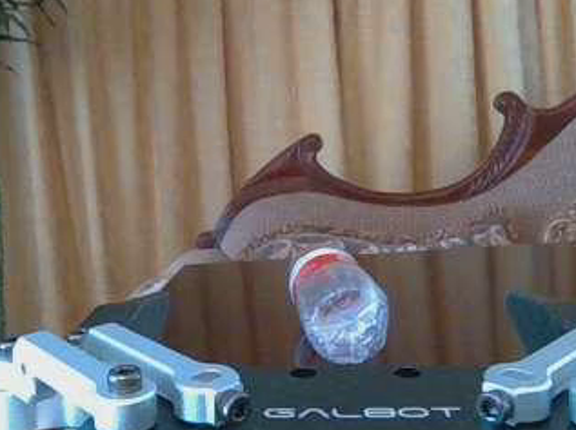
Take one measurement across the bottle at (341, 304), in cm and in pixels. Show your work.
Real size ≈ 6.4 cm
Edges: (300, 320), (383, 290)
Size in pixels = √((383 - 300)² + (320 - 290)²) = 88 px
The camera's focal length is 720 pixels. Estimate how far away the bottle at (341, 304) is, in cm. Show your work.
Depth = focal length · real size / size in pixels = 720 · 6.4 / 88 = 52.4 cm
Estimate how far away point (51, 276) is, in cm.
260.2
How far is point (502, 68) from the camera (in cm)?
247.7
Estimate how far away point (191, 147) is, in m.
2.59
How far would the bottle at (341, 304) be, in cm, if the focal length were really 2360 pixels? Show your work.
Depth = focal length · real size / size in pixels = 2360 · 6.4 / 88 = 171.6 cm
